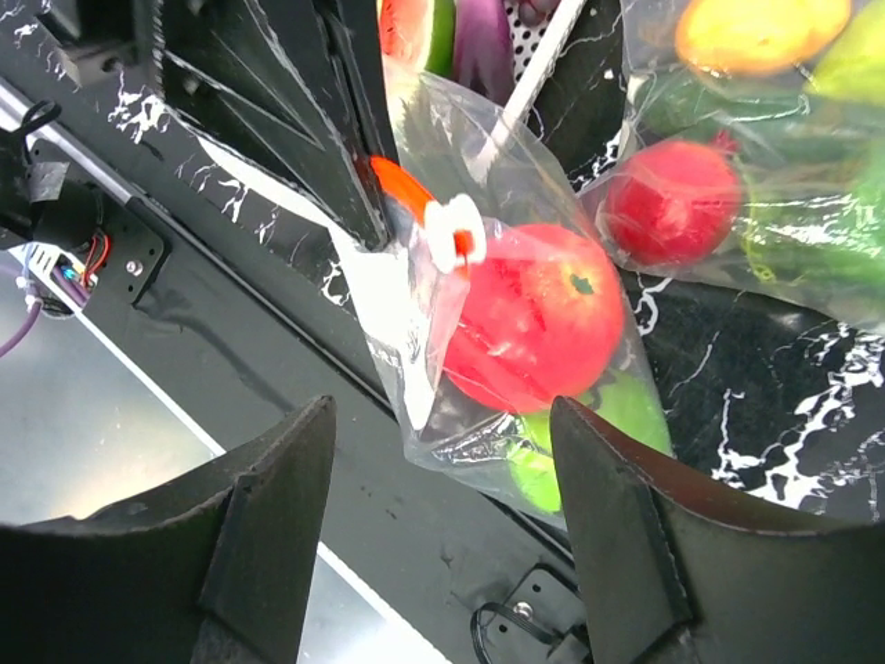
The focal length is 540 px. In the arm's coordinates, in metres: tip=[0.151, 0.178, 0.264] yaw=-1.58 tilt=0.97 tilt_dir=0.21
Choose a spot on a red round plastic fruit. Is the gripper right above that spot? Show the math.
Red round plastic fruit: at (533, 318)
Going straight down, the gripper lands at: (497, 396)
Error right in the picture ≈ 0.016 m
Error up in the picture ≈ 0.030 m
Picture right, in the arm's axes = (cos(yaw), sin(yaw)) = (cos(-1.58), sin(-1.58)) = (-0.009, -1.000)
Picture up, in the arm's axes = (-sin(yaw), cos(yaw)) = (1.000, -0.009)
Move = error right × picture right + error up × picture up = 0.016 × (-0.009, -1.000) + 0.030 × (1.000, -0.009) = (0.030, -0.016) m
Target = tip + move = (0.151, 0.178) + (0.030, -0.016) = (0.181, 0.162) m
Length of the move = √(0.030² + (-0.016)²) = 0.034 m
Lined up (within 0.02 m)? 0.034 ≥ 0.02, so no
